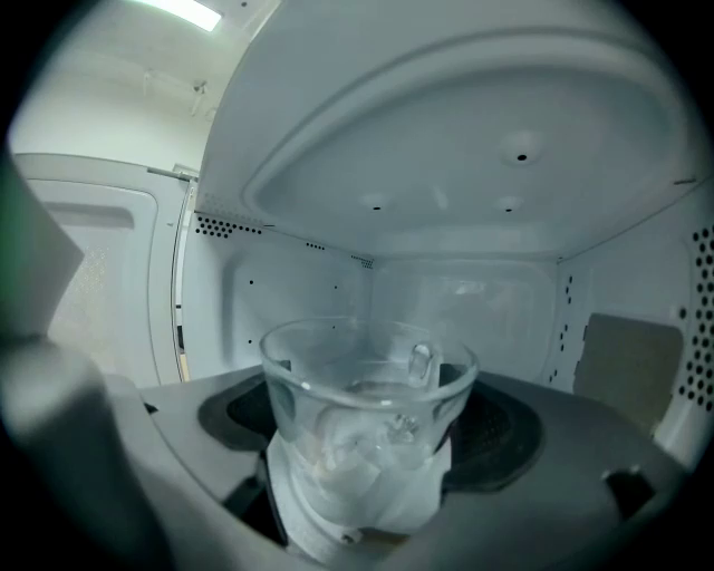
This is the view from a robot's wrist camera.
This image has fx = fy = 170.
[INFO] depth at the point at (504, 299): 17.9 centimetres
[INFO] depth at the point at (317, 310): 23.8 centimetres
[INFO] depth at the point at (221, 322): 12.5 centimetres
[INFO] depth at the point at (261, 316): 16.5 centimetres
